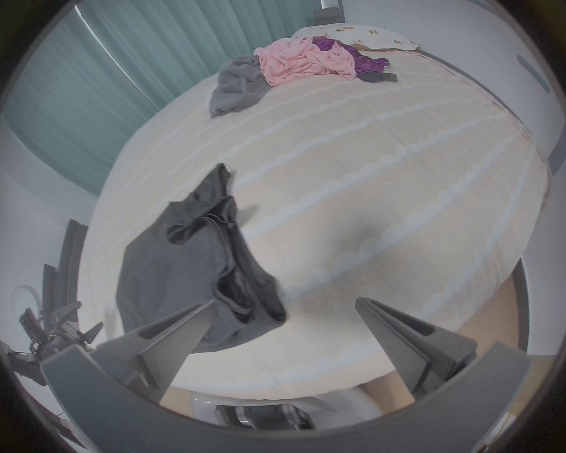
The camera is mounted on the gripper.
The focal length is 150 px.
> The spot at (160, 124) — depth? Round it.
It's roughly 21in from the lens.
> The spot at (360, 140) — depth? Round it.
It's roughly 7in from the lens.
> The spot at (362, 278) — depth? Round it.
It's roughly 5in from the lens.
